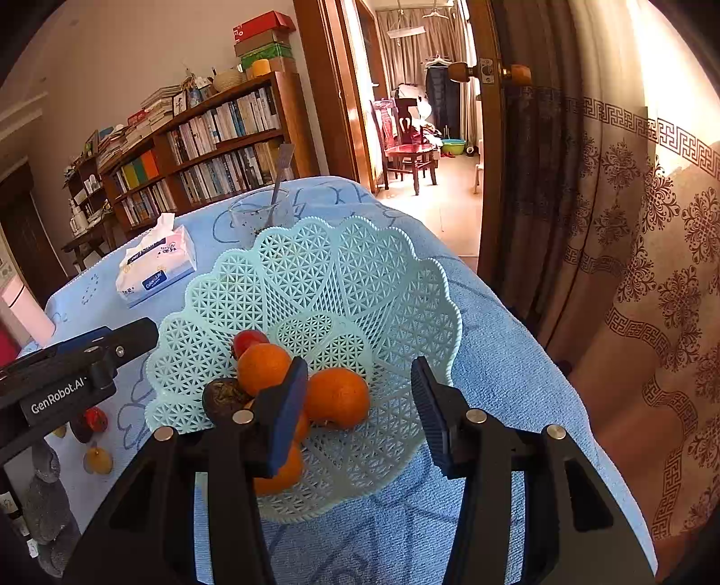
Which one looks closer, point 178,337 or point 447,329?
point 447,329

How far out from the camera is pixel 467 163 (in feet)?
10.45

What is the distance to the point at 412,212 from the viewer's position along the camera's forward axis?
217.9 cm

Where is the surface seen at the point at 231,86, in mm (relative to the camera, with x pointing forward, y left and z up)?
(863, 544, 913)

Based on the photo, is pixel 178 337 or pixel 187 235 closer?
pixel 178 337

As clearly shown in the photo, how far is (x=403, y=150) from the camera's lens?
8.111 feet

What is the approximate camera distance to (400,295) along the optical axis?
0.19m

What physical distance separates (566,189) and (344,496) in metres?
0.94

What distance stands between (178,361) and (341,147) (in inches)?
50.16

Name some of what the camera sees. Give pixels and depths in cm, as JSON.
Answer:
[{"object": "basket", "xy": [405, 288], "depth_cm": 18.5}]

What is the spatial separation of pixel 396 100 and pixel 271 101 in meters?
1.99

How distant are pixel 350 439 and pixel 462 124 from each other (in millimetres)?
4693

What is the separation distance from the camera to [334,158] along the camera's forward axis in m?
1.24

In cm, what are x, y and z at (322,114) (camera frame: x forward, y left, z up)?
(110.4, 15.8, 85.0)

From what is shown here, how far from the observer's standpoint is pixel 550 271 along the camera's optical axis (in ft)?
2.61

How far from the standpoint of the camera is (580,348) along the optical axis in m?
0.65

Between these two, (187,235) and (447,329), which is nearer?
(447,329)

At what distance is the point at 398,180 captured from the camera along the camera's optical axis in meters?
2.83
